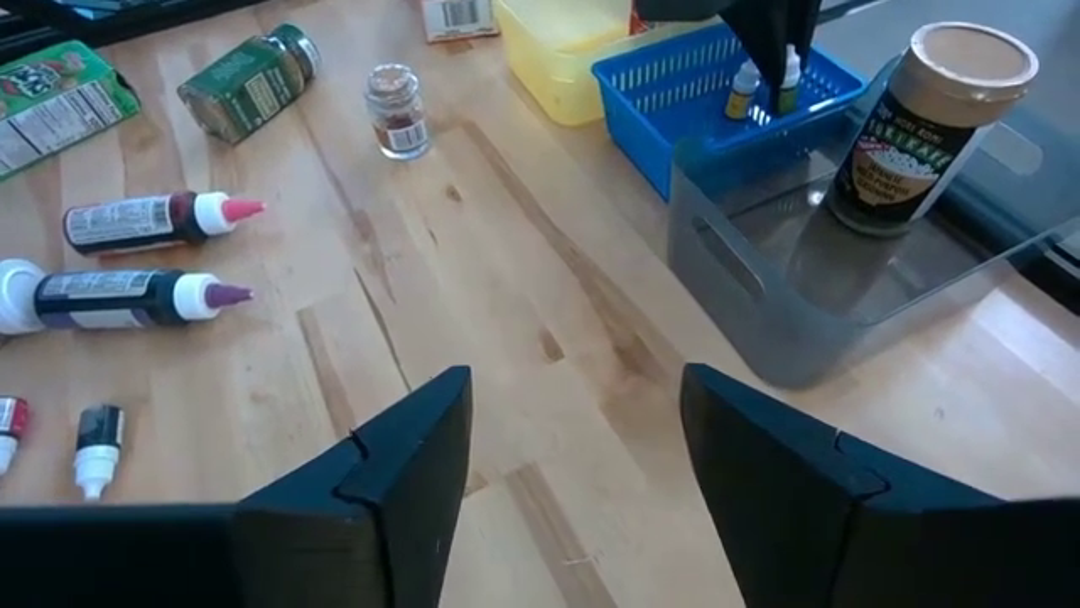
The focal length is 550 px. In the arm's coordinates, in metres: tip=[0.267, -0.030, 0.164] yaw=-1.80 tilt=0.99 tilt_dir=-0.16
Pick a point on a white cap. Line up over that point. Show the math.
White cap: at (98, 456)
Spot straight below the gripper: (596, 565)
Error right in the image ≈ -0.248 m
Error up in the image ≈ 0.047 m
Image right, in the arm's axes = (cos(yaw), sin(yaw)) = (cos(-1.80), sin(-1.80)) = (-0.227, -0.974)
Image up, in the arm's axes = (-sin(yaw), cos(yaw)) = (0.974, -0.227)
Move = error right · image right + error up · image up = -0.248 · (-0.227, -0.974) + 0.047 · (0.974, -0.227) = (0.102, 0.231) m
New position = tip + move = (0.267, -0.030) + (0.102, 0.231) = (0.369, 0.201) m
Distance to move = √(0.102² + 0.231²) = 0.253 m
Lined up already (within 0.02 m)? 0.253 ≥ 0.02, so no
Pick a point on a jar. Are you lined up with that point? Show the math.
Jar: at (395, 107)
Spot straight below the gripper: (596, 565)
Error right in the image ≈ -0.122 m
Error up in the image ≈ 0.286 m
Image right, in the arm's axes = (cos(yaw), sin(yaw)) = (cos(-1.80), sin(-1.80)) = (-0.227, -0.974)
Image up, in the arm's axes = (-sin(yaw), cos(yaw)) = (0.974, -0.227)
Move = error right · image right + error up · image up = -0.122 · (-0.227, -0.974) + 0.286 · (0.974, -0.227) = (0.306, 0.054) m
New position = tip + move = (0.267, -0.030) + (0.306, 0.054) = (0.573, 0.024) m
Distance to move = √(0.306² + 0.054²) = 0.311 m
Lined up (within 0.02 m)? 0.311 ≥ 0.02, so no
